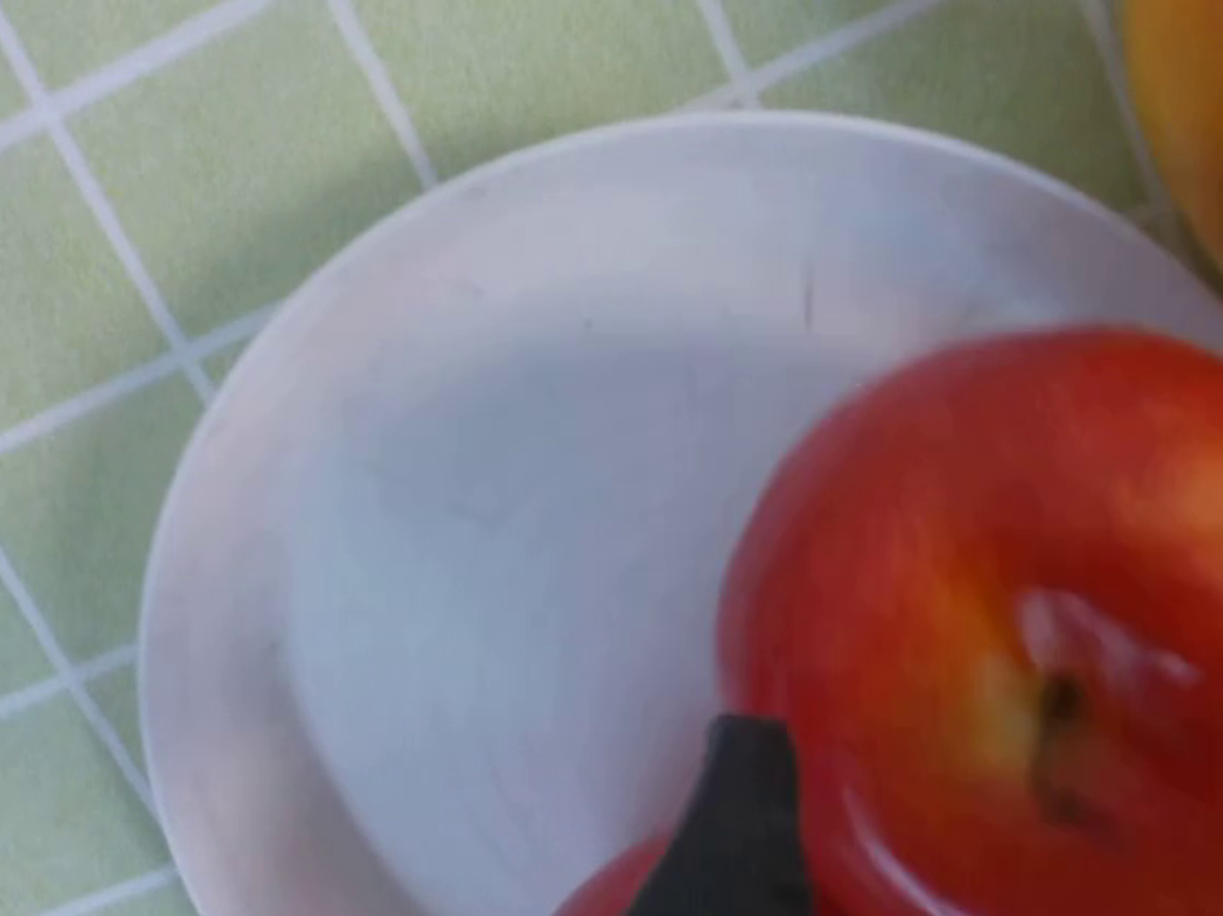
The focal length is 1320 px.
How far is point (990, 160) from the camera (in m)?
0.179
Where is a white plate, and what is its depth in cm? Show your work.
Location: (487, 548)
Edges: (171, 845), (1004, 159)
Apparent size = sqrt((1004 - 171)^2 + (845 - 159)^2) = 1079 px
Real size: about 16.6 cm
Depth = focal length * real size / apparent size = 1320 * 16.6 / 1079 = 20.3 cm
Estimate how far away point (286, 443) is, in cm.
20.4
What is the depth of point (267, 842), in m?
0.226
